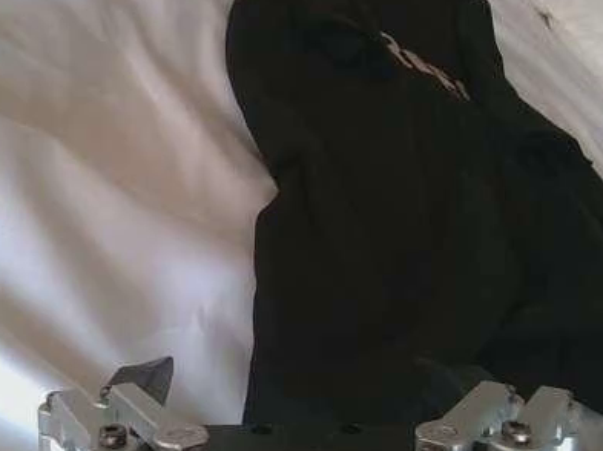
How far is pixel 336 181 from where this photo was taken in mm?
331

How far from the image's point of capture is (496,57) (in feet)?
2.41

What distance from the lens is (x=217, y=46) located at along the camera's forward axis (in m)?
0.38

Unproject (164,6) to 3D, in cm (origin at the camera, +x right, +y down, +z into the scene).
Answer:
(-8.4, -13.5, 37.0)

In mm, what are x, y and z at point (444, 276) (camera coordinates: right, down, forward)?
(81, 29, 349)

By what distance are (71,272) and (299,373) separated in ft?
0.32

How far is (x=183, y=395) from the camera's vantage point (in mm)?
223

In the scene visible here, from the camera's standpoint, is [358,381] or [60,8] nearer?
[358,381]

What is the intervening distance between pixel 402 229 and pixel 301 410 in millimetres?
153

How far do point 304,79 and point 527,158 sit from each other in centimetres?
25.2

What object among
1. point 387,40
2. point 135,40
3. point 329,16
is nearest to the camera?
point 135,40

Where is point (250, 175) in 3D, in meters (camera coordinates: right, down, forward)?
(-0.027, -0.026, 0.319)

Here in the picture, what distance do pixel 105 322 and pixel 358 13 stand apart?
0.38 m

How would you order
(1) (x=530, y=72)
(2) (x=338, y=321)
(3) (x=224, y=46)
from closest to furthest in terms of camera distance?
(2) (x=338, y=321) → (3) (x=224, y=46) → (1) (x=530, y=72)

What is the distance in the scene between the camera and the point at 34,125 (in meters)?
0.25

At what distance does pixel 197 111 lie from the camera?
0.33m

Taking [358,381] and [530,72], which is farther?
[530,72]

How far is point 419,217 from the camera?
1.257 ft

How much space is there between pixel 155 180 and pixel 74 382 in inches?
4.29

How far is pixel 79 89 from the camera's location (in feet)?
0.94

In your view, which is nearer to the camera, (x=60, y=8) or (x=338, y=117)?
(x=60, y=8)

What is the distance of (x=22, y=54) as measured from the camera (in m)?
0.27

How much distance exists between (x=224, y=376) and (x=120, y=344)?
0.142 feet
